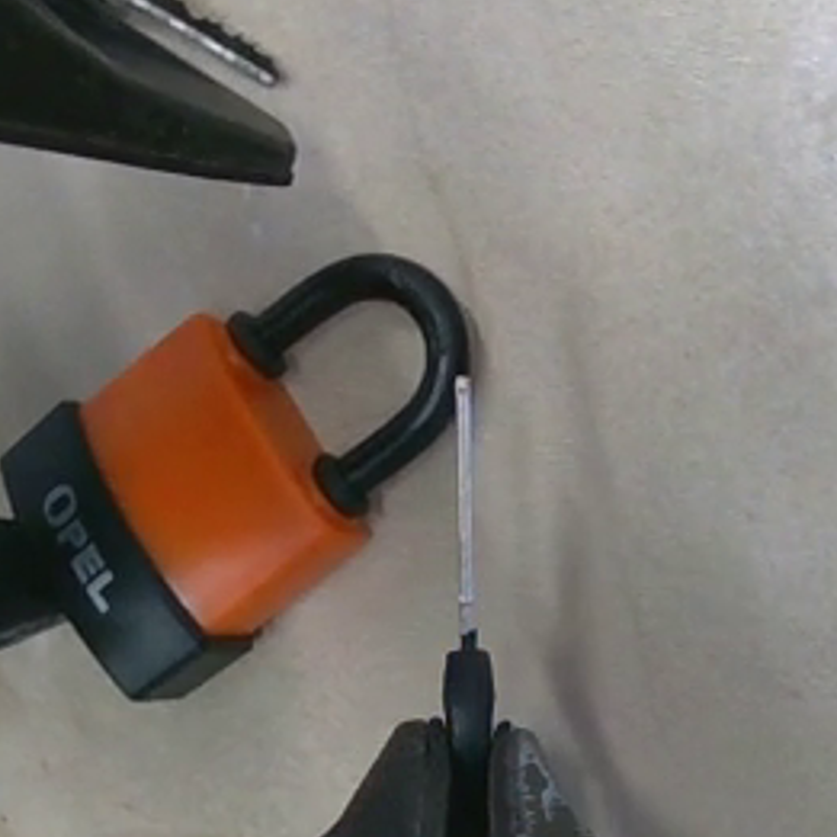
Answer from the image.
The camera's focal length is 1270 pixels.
The breadth of the orange padlock is about 0.041 m.
The photo places the orange padlock at a depth of 0.179 m.
The estimated length of the orange padlock is 0.070 m.
